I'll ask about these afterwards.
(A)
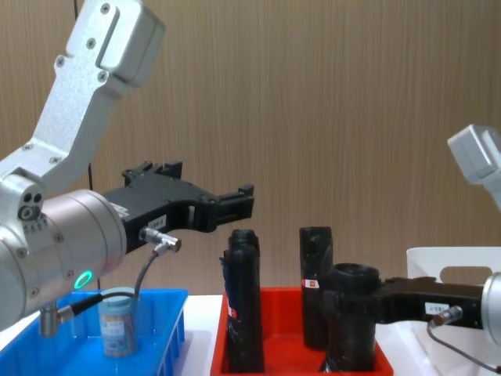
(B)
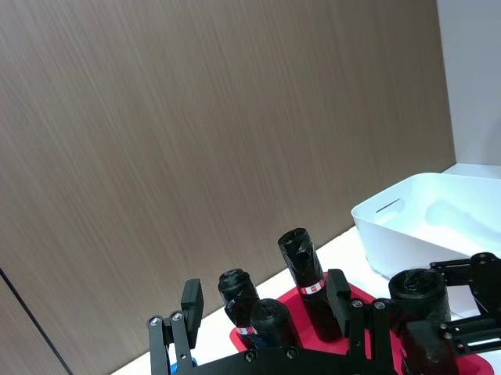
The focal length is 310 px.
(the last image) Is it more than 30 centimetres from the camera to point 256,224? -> Yes.
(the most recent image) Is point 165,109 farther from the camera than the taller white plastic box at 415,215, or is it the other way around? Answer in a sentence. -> In terms of distance to the camera, between point 165,109 and the taller white plastic box at 415,215 the larger belongs to the taller white plastic box at 415,215.
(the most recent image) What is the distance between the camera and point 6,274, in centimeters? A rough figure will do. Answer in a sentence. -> The depth of point 6,274 is 44 centimetres.
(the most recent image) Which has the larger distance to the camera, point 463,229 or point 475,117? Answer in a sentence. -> Of the pair point 463,229 and point 475,117, the one farther out is point 475,117.
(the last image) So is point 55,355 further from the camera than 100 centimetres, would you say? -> No.
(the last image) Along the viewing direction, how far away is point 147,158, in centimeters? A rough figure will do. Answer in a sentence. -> Relative to the camera, point 147,158 sits at a depth of 50 centimetres.
